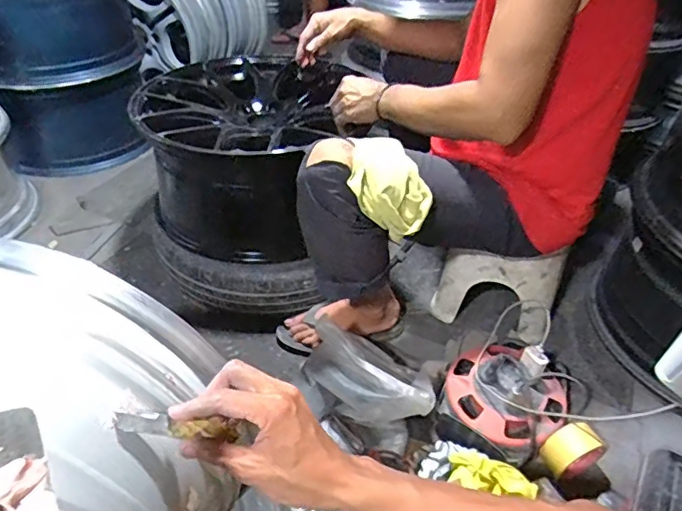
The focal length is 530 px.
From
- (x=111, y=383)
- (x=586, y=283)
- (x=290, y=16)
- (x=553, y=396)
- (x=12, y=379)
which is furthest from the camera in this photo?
(x=290, y=16)

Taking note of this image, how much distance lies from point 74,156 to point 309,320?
0.94 m

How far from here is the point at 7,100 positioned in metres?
1.40

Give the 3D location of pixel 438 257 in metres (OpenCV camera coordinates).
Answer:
(0.227, 0.005, 1.238)

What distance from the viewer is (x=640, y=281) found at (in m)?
1.01

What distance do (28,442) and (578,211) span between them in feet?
2.75

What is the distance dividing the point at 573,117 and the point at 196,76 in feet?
2.60

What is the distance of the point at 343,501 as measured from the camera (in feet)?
1.31

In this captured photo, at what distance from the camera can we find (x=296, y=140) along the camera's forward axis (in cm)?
98.0

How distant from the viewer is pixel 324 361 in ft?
2.89

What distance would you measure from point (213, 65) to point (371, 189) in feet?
2.10

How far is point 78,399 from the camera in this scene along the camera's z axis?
0.41m

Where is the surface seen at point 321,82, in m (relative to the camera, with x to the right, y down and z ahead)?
(-0.043, -0.385, 1.198)

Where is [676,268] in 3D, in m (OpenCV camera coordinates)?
(0.567, 0.022, 0.895)

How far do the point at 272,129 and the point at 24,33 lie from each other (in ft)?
2.57

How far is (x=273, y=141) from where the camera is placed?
973 millimetres

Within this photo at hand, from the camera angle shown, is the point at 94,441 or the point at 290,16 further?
the point at 290,16

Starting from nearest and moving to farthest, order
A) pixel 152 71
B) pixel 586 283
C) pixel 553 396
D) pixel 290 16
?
pixel 553 396 < pixel 586 283 < pixel 152 71 < pixel 290 16

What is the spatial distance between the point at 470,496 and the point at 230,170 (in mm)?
739

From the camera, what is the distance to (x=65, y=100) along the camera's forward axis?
1475 millimetres

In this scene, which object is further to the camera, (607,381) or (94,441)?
(607,381)

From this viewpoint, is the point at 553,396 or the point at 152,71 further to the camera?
the point at 152,71

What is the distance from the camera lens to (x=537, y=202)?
863 millimetres
